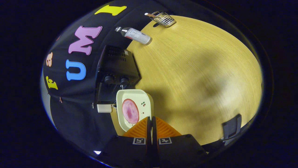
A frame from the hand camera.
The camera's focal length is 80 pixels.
| the pale handle at column 104, row 108 vs the plate at column 143, row 108 farther | pale handle |
| range the plate at column 143, row 108 to the pale handle at column 104, row 108 (millimetres) | 654 |
| pixel column 194, row 46 depth from viewpoint (millimetres) | 166 |
| deeper object, pixel column 202, row 83 vs pixel column 154, row 82 | pixel column 154, row 82 |
| pixel column 86, row 86 z-depth (millimetres) | 737 |
| pixel column 144, row 123 observed depth (millimetres) | 115 |
